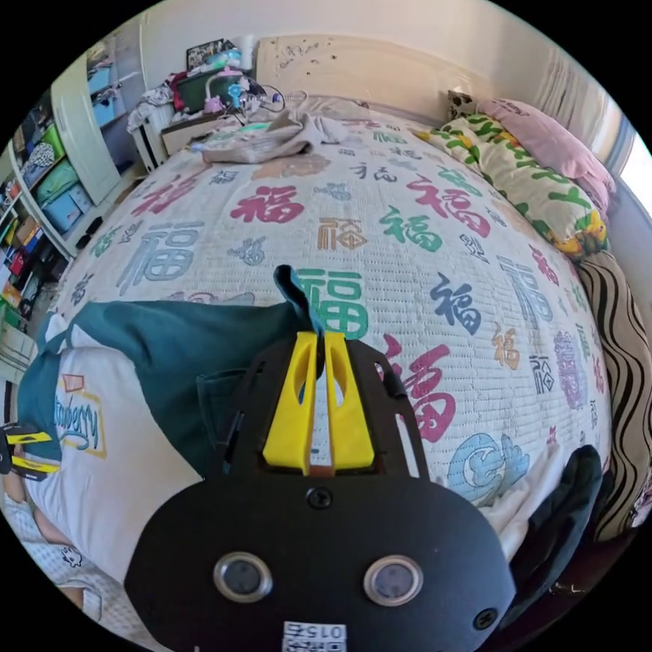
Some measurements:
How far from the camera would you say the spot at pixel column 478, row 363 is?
I'd estimate 23.0cm.

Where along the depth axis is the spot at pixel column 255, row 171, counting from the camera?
The spot at pixel column 255, row 171 sits about 40.6cm away.

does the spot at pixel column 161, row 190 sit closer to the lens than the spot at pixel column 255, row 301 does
no

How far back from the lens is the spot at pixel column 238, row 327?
It's 22.8cm away.

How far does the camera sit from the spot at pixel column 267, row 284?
25.4cm, roughly.

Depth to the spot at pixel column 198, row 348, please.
Looks like 21.5cm.

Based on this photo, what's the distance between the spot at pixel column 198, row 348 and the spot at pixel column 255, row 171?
Straight line: 43.9cm.

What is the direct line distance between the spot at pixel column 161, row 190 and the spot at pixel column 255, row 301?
About 53.3cm apart.

